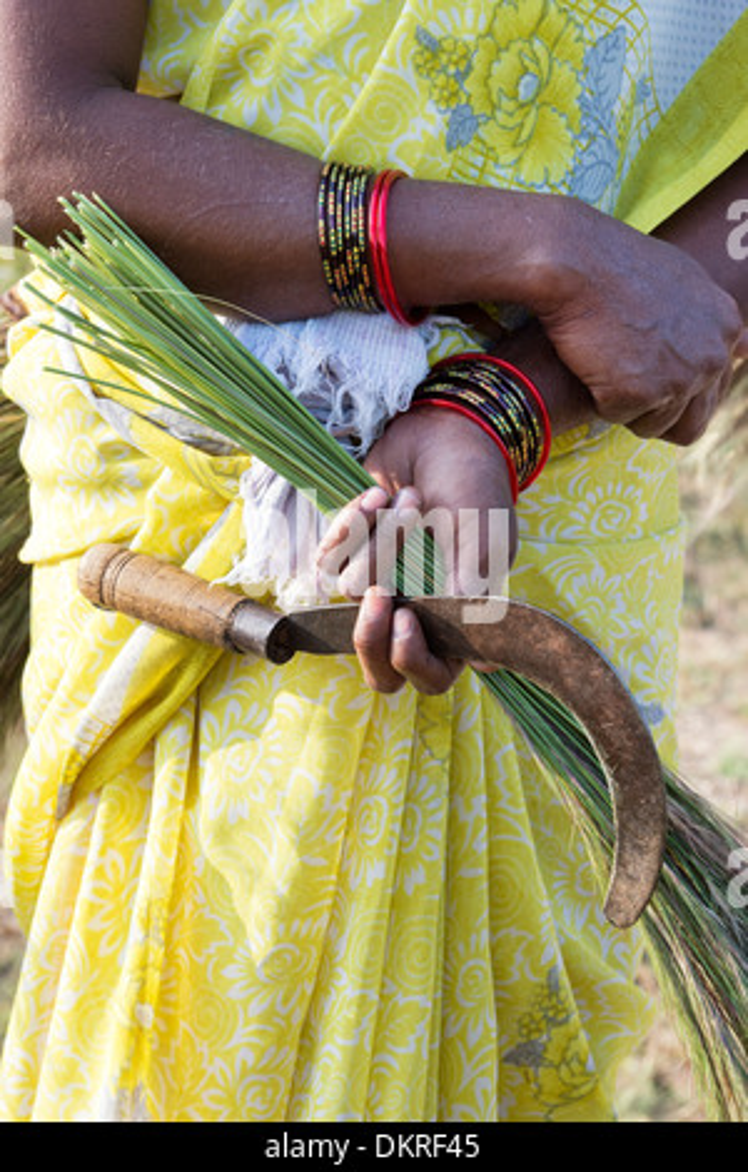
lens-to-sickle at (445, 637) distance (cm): 89.9
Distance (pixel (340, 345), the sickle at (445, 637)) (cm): 14.0
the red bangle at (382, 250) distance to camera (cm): 92.7
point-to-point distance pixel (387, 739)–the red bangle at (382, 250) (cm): 21.8
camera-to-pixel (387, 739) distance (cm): 99.0
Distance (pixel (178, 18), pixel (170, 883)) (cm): 38.1
